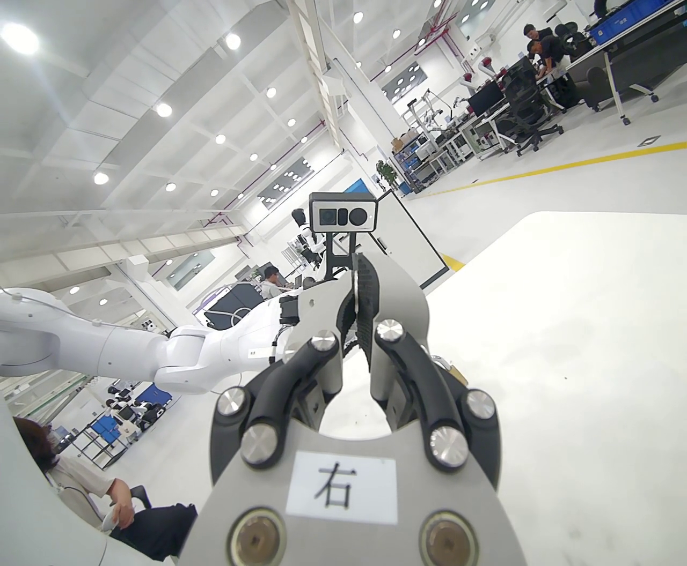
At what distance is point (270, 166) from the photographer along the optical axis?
6591mm

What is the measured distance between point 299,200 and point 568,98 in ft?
18.04

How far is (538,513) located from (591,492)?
4.3 cm

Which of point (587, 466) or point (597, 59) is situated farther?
point (597, 59)

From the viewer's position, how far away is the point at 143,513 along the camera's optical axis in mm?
855

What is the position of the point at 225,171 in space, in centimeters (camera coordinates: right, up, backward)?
(-273.8, 219.8, -574.5)

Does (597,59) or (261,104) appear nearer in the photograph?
(597,59)

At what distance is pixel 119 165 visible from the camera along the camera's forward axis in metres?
3.68

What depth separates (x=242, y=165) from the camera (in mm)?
5921

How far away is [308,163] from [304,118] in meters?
1.04

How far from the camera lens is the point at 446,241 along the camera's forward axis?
10.038 feet

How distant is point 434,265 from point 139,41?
12.651 feet

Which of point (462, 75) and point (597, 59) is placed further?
point (462, 75)

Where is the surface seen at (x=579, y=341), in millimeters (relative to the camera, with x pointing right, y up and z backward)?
(258, -83, -266)

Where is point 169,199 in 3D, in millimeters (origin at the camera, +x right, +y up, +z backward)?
(-3734, 1443, -5250)

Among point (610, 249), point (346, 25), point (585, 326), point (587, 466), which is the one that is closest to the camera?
point (587, 466)

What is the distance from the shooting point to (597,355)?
24.0cm

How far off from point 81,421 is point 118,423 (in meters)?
0.61

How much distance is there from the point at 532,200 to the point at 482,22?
5595 mm

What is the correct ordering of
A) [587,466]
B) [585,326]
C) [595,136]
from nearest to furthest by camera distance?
[587,466], [585,326], [595,136]

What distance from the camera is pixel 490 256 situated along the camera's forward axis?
1.779 feet

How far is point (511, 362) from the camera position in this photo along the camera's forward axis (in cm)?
30.9

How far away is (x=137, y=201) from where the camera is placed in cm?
466.6
